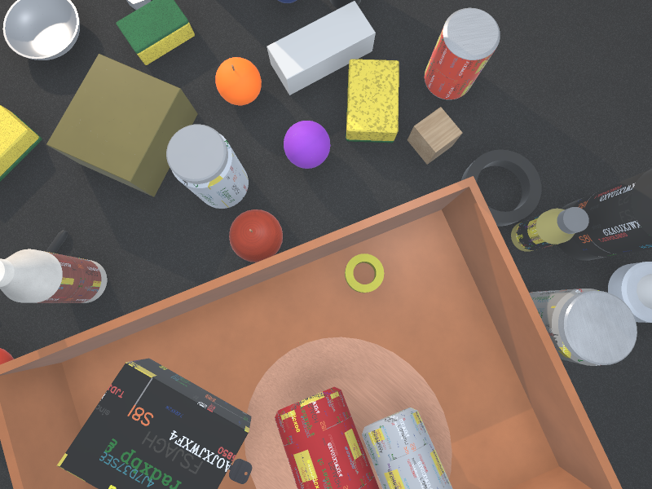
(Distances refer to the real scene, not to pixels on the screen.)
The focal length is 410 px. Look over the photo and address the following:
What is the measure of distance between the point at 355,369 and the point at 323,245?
0.515 ft

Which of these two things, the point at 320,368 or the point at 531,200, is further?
the point at 531,200

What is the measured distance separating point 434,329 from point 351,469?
230 millimetres

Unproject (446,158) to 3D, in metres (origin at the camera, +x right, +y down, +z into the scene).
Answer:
(0.181, -0.129, 0.610)

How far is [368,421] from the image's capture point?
490 mm

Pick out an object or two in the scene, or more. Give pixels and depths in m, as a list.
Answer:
- ball (306, 144): 0.546 m
- bowl (41, 28): 0.639 m
- sponge (372, 100): 0.582 m
- can (461, 52): 0.516 m

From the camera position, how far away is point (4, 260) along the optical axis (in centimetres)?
42.7

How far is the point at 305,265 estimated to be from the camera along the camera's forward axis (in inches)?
22.97

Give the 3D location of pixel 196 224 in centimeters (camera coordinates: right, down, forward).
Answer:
(-19.1, -2.9, 59.6)

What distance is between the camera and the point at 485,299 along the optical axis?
1.858 feet

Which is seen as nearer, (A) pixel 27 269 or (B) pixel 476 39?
(A) pixel 27 269

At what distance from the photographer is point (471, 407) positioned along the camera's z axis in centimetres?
55.4

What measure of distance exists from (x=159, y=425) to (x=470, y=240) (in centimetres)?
42.5

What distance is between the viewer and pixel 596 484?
1.506 ft

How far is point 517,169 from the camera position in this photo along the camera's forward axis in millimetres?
592

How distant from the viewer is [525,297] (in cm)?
46.0

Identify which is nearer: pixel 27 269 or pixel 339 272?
pixel 27 269

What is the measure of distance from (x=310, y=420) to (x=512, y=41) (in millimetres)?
628
